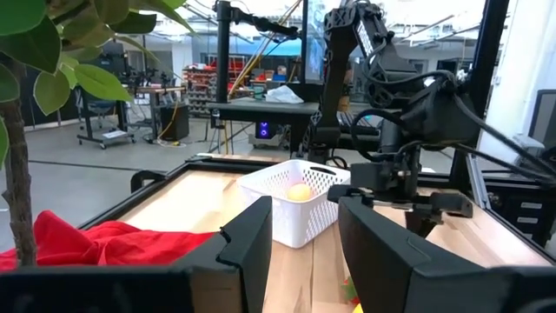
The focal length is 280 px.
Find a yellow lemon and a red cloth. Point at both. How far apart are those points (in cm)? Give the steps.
Yellow lemon: pixel (300, 192), depth ≈ 56.8 cm
Red cloth: pixel (115, 243), depth ≈ 35.6 cm
Gap in the image plane ≈ 25.4 cm
Depth gap = 56.8 - 35.6 = 21.2 cm
Total distance = √(gap in the image plane² + depth gap²) = √(25.4² + 21.2²) = 33.1 cm
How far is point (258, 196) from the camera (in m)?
0.454
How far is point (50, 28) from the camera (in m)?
0.097
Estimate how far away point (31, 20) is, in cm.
8.5
